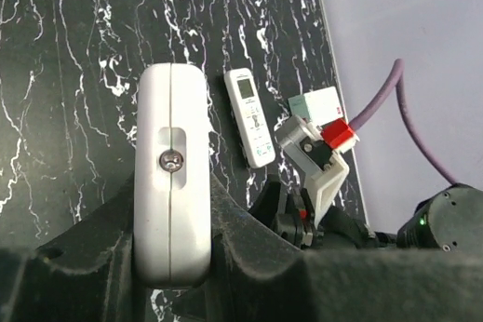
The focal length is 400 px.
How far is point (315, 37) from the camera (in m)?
0.77
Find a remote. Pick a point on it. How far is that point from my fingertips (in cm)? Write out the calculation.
Where the fingertips would meet: pixel (175, 177), depth ≈ 14.9 cm
Remote: pixel (239, 81), depth ≈ 52.8 cm
Forward = object depth - fingertip depth = 52.8 - 14.9 = 37.9 cm
Right of the fingertips ≈ 7.8 cm
Down from the fingertips ≈ -8.1 cm
Distance = √(forward² + right² + down²) = √(37.9² + 7.8² + (-8.1)²) = 39.5 cm
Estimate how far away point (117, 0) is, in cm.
43.8
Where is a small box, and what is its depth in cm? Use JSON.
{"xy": [315, 106], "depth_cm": 63.6}
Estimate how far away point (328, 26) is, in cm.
87.8
